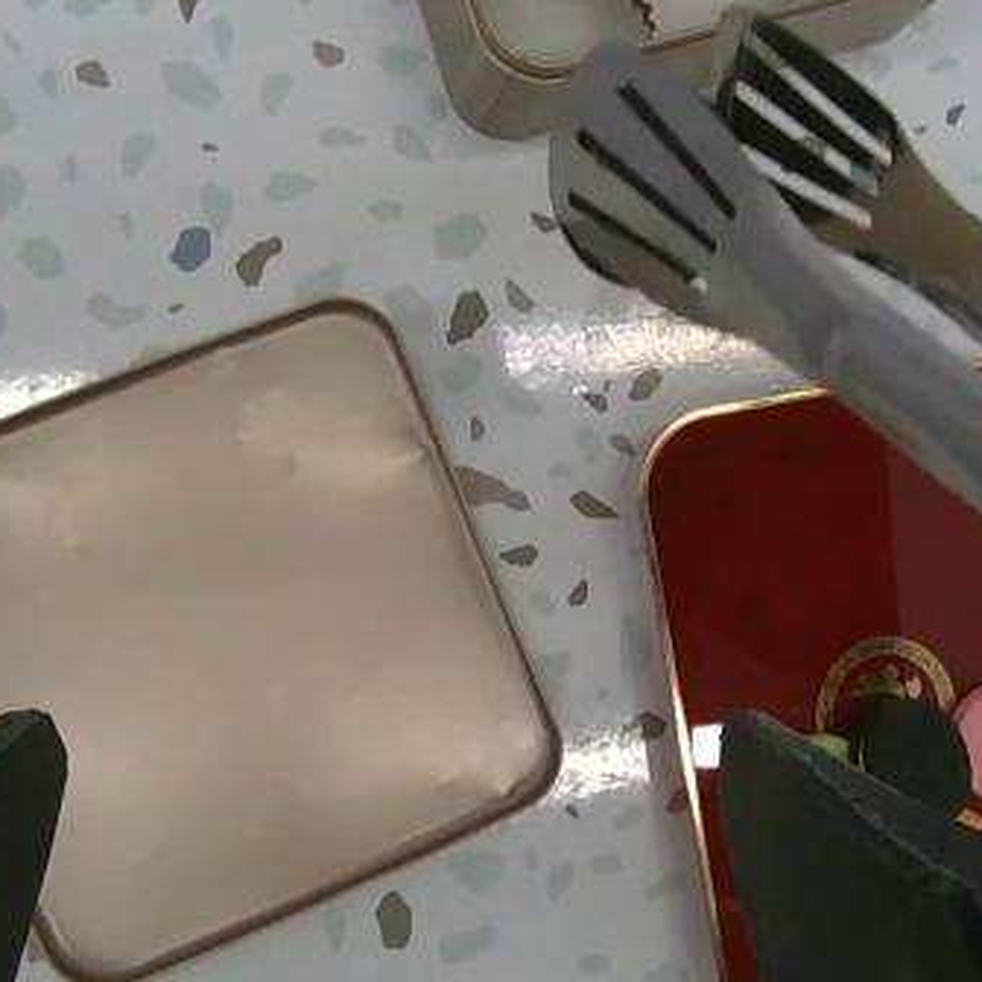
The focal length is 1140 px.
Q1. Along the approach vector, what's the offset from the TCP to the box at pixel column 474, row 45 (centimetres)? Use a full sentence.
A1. The forward offset of the box at pixel column 474, row 45 from the gripper's fingertips along the gripper's axis is 26.6 centimetres.

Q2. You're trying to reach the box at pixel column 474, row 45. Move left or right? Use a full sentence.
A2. To reach the box at pixel column 474, row 45, the hand has to go right.

